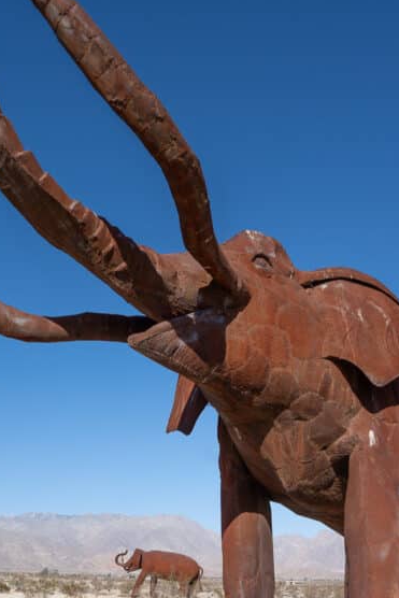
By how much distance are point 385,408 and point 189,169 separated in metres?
1.79

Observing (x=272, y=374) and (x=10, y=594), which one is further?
(x=10, y=594)

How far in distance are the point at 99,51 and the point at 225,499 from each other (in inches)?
106

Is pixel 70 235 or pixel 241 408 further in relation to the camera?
pixel 241 408

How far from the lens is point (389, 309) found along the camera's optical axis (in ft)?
11.1

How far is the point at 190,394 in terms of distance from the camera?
364 centimetres

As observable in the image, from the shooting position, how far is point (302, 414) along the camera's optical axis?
2966mm

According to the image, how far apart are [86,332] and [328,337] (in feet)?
3.79

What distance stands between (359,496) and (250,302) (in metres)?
1.05

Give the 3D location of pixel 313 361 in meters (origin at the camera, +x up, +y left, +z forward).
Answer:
(-0.29, -0.52, 2.95)

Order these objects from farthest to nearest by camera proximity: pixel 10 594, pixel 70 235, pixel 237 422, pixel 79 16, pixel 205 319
1. pixel 10 594
2. pixel 237 422
3. pixel 205 319
4. pixel 70 235
5. pixel 79 16

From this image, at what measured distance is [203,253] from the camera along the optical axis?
2.34m

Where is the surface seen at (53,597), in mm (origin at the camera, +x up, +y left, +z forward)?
(-10697, 5237, 22422)

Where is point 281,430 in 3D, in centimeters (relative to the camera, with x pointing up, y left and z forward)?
(-62, -38, 302)

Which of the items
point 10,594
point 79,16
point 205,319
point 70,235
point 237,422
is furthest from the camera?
point 10,594

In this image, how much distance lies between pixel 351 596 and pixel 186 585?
19148mm

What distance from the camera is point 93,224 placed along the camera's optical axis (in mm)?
2097

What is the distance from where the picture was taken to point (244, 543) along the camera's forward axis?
11.7ft

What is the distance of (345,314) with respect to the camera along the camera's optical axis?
3.22m

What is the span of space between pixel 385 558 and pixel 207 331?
4.21ft

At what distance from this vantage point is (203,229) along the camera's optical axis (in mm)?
2251

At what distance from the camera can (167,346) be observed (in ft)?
8.10

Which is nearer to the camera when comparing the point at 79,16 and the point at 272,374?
the point at 79,16
